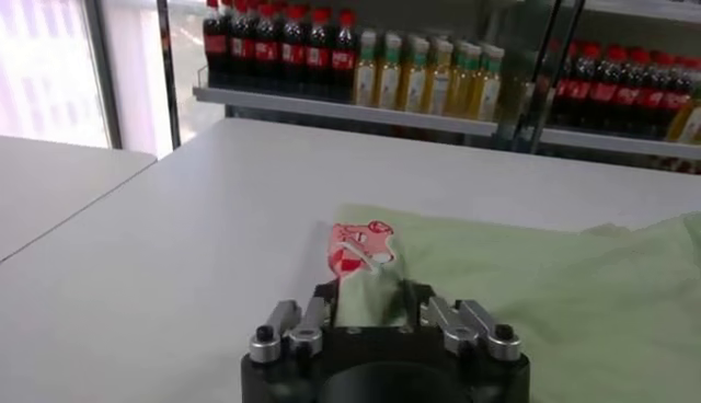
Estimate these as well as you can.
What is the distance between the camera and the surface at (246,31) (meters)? 0.982
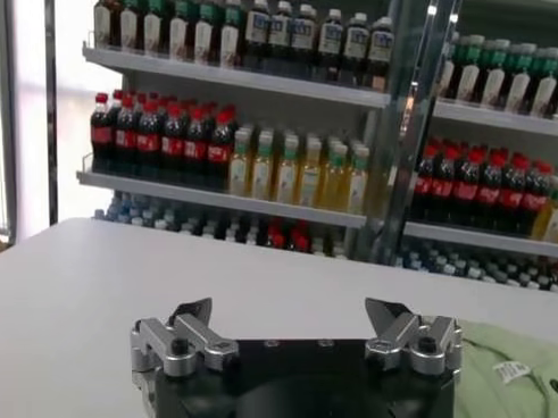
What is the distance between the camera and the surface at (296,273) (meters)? 0.549
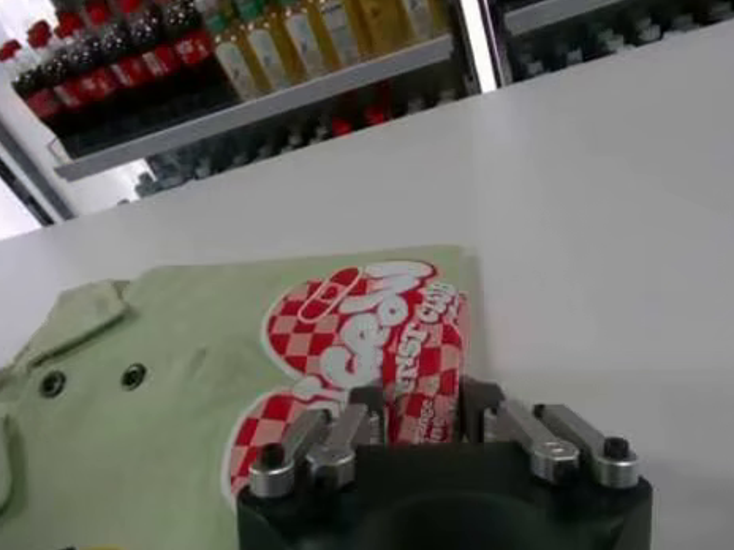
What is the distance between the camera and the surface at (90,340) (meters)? 0.363
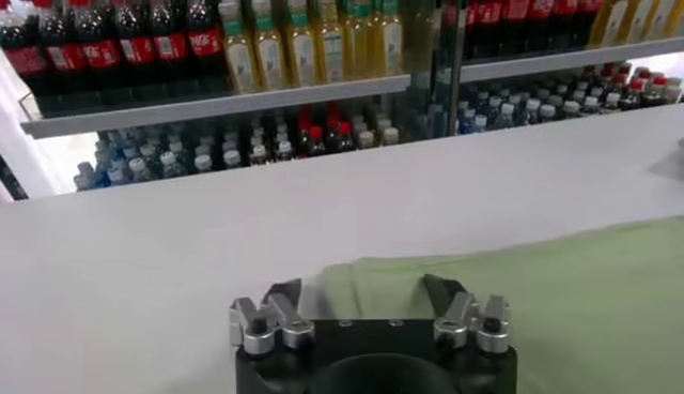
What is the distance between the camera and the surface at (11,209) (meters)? 0.336
